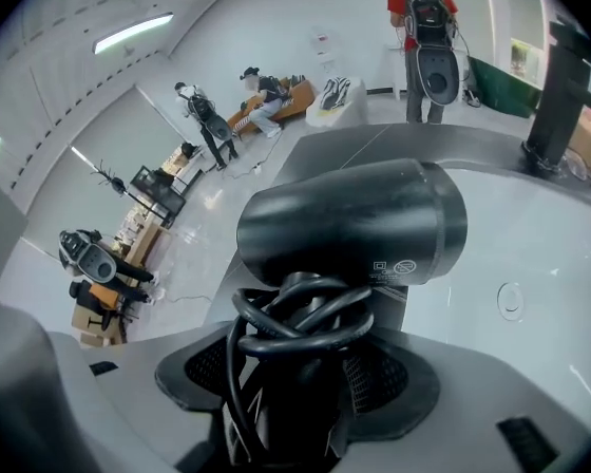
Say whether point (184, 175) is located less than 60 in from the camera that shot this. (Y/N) N
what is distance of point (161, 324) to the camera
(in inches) 53.8 in
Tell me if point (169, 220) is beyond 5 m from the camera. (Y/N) N
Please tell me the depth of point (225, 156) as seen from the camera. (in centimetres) 281.0 cm
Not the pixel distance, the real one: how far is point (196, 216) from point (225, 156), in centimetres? 145.1 cm
